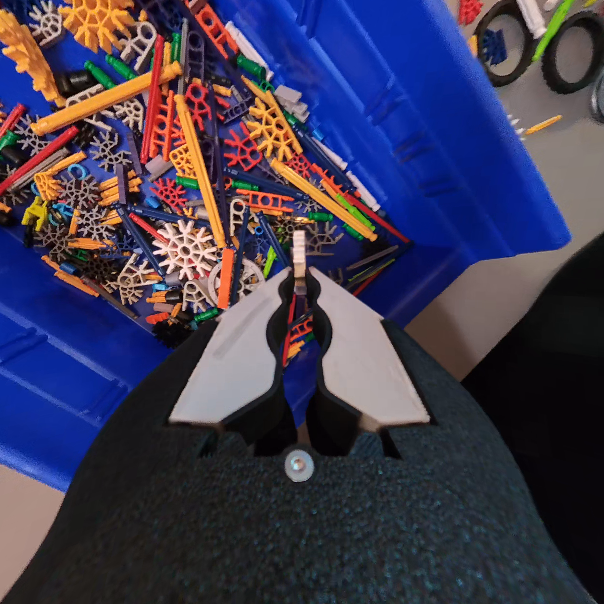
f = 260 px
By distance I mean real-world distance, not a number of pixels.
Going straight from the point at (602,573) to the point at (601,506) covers 0.042 m.
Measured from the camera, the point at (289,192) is 0.167 m away.
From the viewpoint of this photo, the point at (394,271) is 0.188 m away.
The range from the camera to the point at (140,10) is 0.140 m.
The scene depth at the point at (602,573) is 0.164 m.
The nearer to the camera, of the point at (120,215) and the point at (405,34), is the point at (405,34).
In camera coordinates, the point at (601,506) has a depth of 0.164 m.
